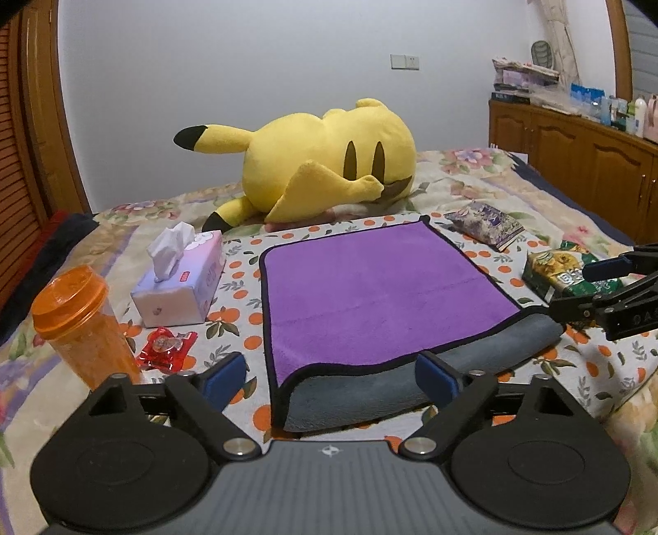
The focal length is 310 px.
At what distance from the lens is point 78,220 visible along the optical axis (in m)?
0.62

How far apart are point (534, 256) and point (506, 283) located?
55 millimetres

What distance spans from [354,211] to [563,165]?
1286mm

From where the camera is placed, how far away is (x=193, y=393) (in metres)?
0.08

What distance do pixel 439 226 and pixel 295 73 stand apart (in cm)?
132.5

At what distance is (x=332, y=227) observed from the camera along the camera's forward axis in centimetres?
54.2

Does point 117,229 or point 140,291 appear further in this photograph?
point 117,229

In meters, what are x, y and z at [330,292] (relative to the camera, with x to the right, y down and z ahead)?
(-0.003, 0.010, 0.376)

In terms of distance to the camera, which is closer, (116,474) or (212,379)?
(116,474)

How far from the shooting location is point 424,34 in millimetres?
1257

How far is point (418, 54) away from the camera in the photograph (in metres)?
1.33

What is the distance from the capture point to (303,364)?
0.28 m

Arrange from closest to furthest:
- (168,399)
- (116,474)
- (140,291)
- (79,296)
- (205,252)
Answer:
(116,474) → (168,399) → (79,296) → (140,291) → (205,252)

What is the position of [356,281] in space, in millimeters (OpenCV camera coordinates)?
(30, -4, 392)

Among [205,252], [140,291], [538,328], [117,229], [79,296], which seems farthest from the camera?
[117,229]

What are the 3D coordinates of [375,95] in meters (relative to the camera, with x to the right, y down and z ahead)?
(0.236, -1.044, 1.452)

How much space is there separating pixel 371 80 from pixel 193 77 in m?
0.95

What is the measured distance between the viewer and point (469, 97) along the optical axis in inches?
59.13

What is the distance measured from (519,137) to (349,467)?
6.336 feet

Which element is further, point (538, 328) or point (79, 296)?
point (538, 328)

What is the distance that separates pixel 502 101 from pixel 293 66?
1.25 m

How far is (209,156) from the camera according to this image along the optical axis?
1466 mm

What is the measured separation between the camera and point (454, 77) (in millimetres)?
1422
